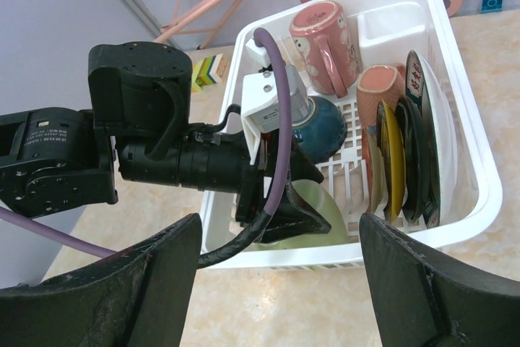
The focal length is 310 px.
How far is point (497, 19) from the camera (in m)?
0.522
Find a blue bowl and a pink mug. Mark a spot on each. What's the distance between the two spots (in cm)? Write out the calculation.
Blue bowl: pixel (319, 129), depth ≈ 47.8 cm
Pink mug: pixel (319, 25), depth ≈ 44.6 cm
Offset across the image ≈ 14.5 cm
Depth offset = 47.8 - 44.6 = 3.2 cm
Straight-line distance = sqrt(offset across the image^2 + depth offset^2) = sqrt(14.5^2 + 3.2^2) = 14.8 cm
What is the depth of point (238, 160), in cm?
27.0
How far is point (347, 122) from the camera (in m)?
0.529
